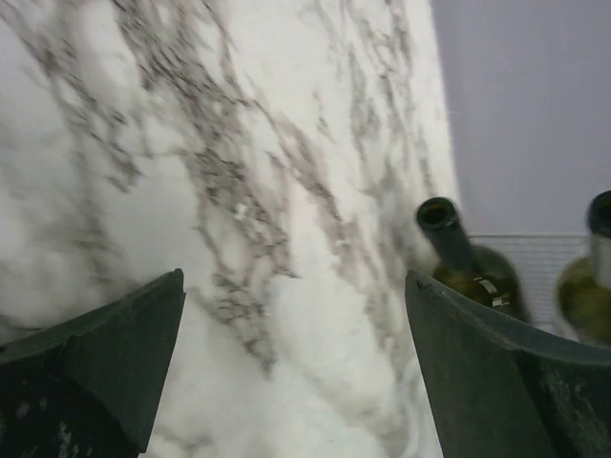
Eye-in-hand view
**Question:** Would moving the wine bottle near <475, 271> a bit to the right, as the camera sees it, bring it sideways closer to the black cap near <597, 224>?
**Answer:** Yes.

**Question:** Once the picture is given a quarter turn to the left, is the black cap near <597, 224> positioned lower or higher than the wine bottle near <475, 271>?
**Answer:** Higher.

